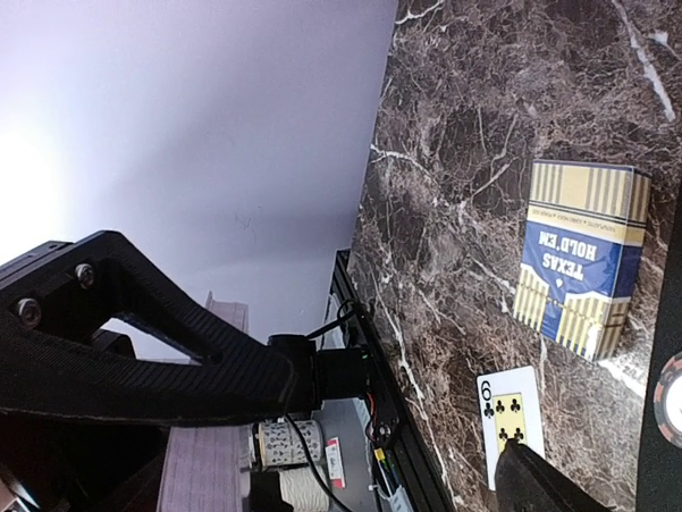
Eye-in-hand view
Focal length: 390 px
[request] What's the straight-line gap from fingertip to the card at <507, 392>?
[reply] 18.1 centimeters
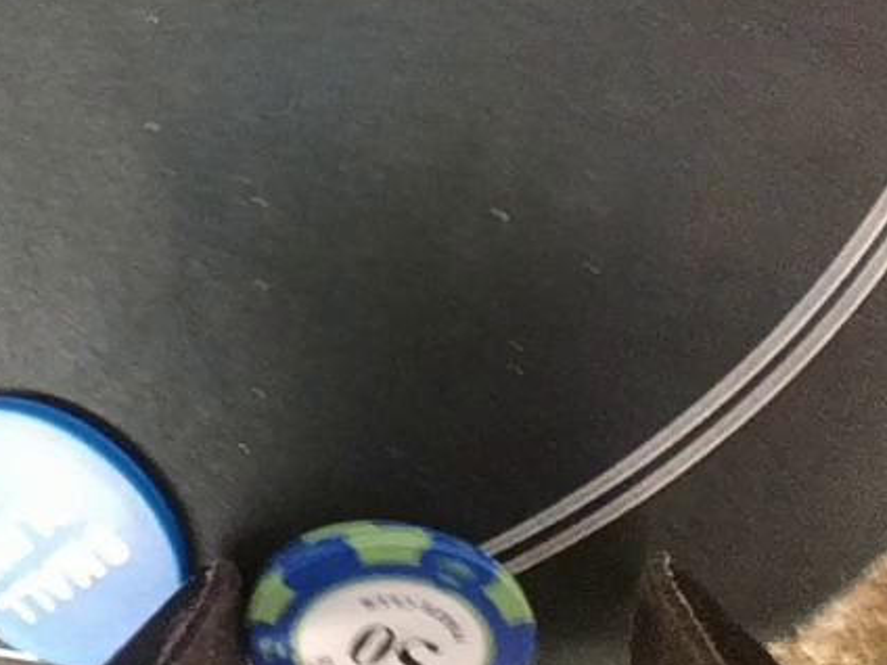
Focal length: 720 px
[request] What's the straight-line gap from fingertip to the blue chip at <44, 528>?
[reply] 5.8 centimeters
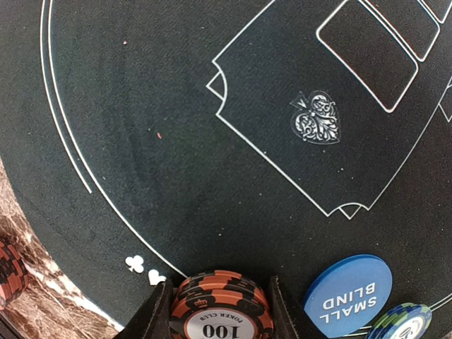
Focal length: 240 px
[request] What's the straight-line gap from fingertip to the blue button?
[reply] 5.9 centimeters
